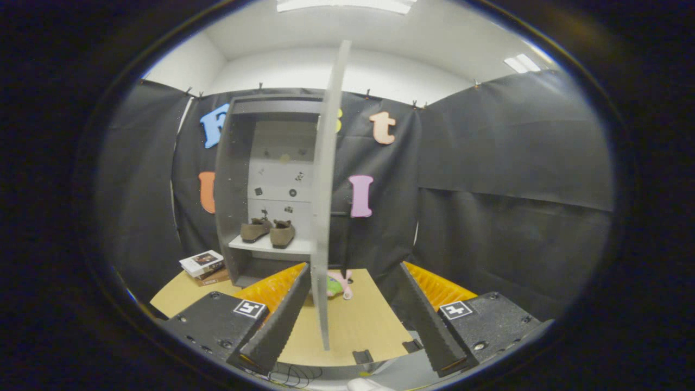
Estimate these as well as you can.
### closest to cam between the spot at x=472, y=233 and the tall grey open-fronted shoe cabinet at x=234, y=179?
The tall grey open-fronted shoe cabinet at x=234, y=179

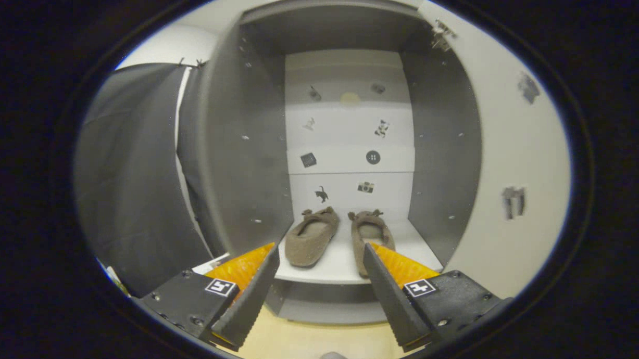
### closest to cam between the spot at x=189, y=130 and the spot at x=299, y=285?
The spot at x=299, y=285

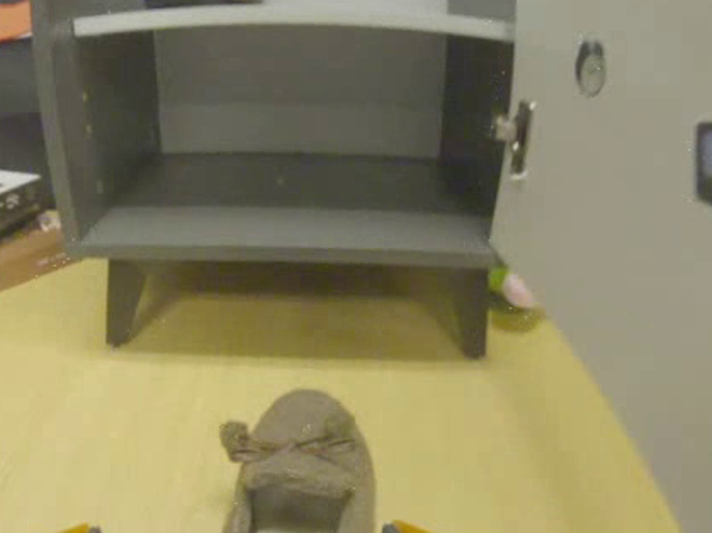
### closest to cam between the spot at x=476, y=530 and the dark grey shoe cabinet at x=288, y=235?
The spot at x=476, y=530

